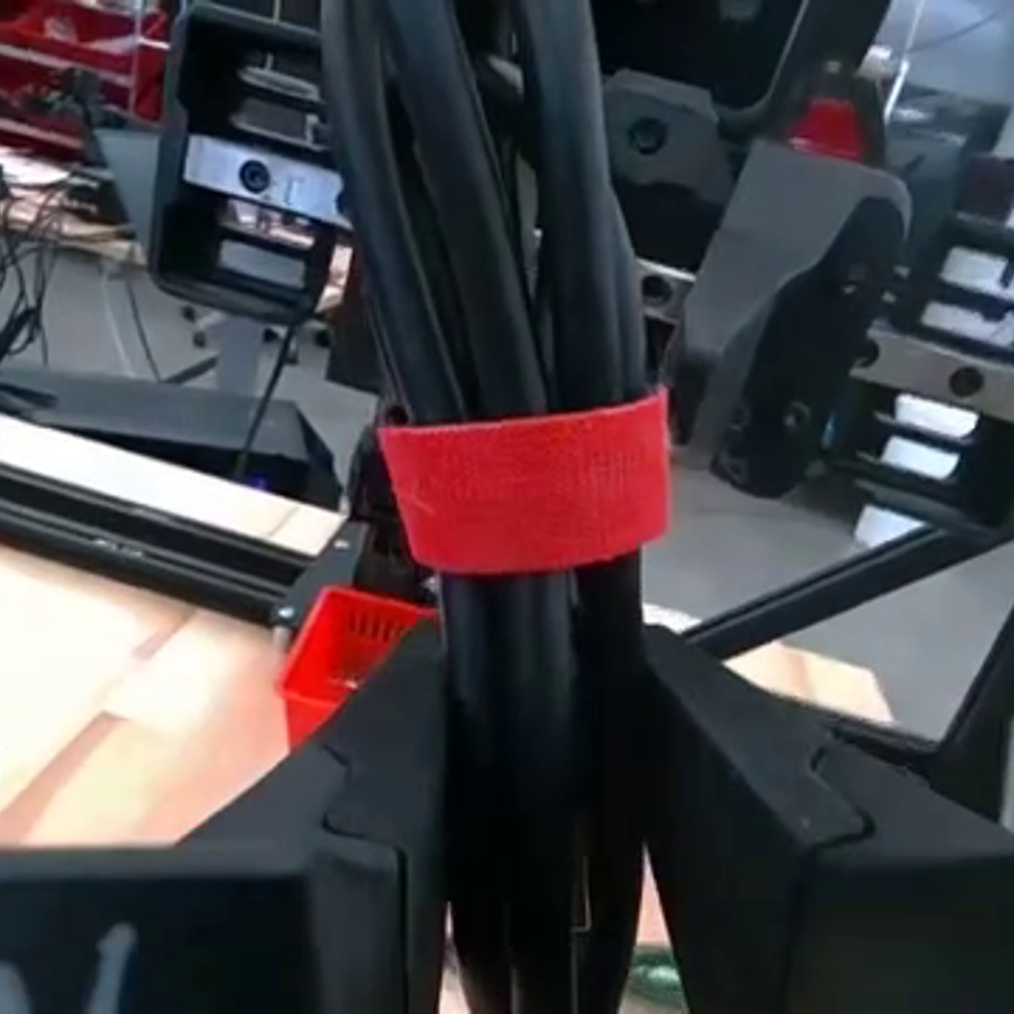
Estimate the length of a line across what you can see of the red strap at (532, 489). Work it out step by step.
Actual span ≈ 1.4 cm
Edge pixels: (523, 419), (544, 572)
Apparent span = √((544 − 523)² + (572 − 419)²) = 154 px
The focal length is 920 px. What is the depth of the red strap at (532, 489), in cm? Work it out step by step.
Depth = focal length × actual span ÷ apparent span = 920 × 1.4 ÷ 154 = 8.4 cm
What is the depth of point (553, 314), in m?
0.082
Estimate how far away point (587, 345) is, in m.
0.082
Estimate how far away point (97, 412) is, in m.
1.232
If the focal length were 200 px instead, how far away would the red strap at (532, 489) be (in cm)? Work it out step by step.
Depth = focal length × actual span ÷ apparent span = 200 × 1.4 ÷ 154 = 1.8 cm
